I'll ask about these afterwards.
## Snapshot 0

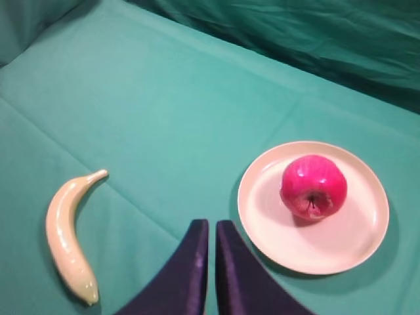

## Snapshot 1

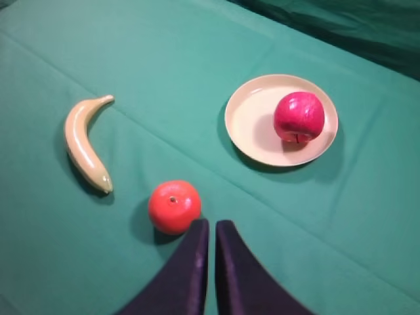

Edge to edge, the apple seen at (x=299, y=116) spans 70 millimetres.
